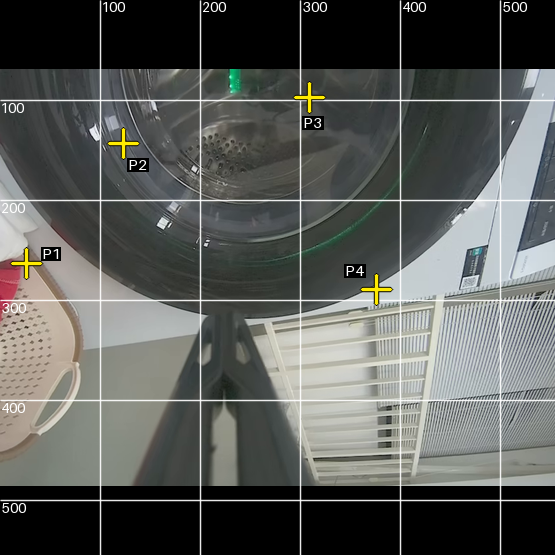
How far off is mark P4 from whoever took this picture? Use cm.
The camera's distance to mark P4 comes out to 44.4 centimeters.

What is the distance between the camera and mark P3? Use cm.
Looking through the camera, mark P3 is about 36.2 centimeters away.

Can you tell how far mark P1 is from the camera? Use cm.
The camera's distance to mark P1 comes out to 40.2 centimeters.

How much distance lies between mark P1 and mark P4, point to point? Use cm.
Measured in 3D, the distance from mark P1 to mark P4 is 48.0 centimeters.

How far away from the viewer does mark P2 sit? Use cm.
By my estimate, mark P2 is 35.6 centimeters from the camera.

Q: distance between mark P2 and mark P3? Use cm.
The 3D distance between mark P2 and mark P3 comes to 21.4 centimeters.

